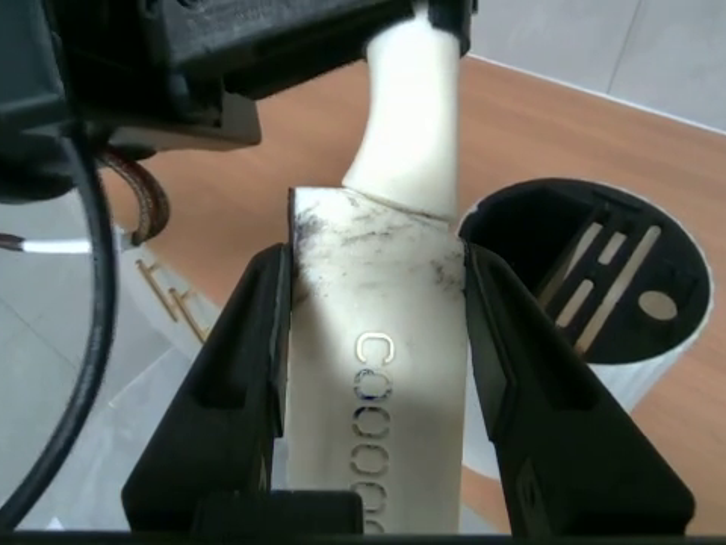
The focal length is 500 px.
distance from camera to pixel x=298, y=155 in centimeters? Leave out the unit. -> 74.0
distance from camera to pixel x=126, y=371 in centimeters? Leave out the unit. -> 125.5
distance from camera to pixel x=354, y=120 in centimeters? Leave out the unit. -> 78.2
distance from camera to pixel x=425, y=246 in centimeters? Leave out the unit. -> 12.8
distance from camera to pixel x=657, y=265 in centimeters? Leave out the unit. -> 30.5
